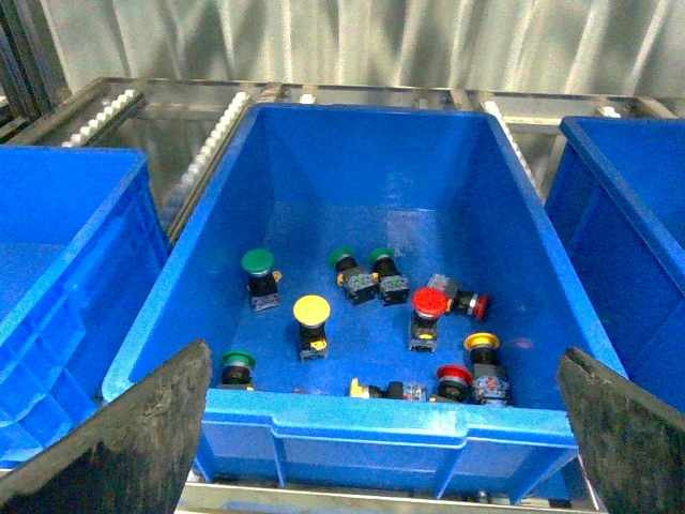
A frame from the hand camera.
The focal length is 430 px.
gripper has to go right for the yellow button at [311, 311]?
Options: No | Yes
No
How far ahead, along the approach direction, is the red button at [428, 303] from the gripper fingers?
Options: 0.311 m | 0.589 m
0.311 m
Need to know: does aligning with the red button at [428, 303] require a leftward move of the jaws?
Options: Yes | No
No
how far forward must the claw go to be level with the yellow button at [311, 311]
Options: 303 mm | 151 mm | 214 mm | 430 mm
303 mm
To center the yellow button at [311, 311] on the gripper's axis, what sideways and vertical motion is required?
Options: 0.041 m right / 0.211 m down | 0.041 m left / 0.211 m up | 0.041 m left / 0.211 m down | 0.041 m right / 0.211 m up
0.041 m left / 0.211 m down
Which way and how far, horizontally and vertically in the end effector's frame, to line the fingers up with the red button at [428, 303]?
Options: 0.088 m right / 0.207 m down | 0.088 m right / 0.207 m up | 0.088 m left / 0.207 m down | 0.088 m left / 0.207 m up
0.088 m right / 0.207 m down
